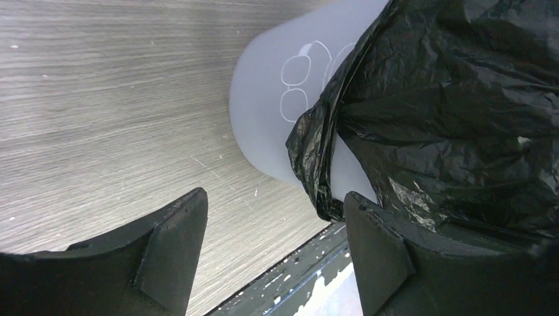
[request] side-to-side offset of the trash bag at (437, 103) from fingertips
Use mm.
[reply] 89 millimeters to the right
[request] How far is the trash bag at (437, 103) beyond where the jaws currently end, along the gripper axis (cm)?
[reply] 4.1 centimeters
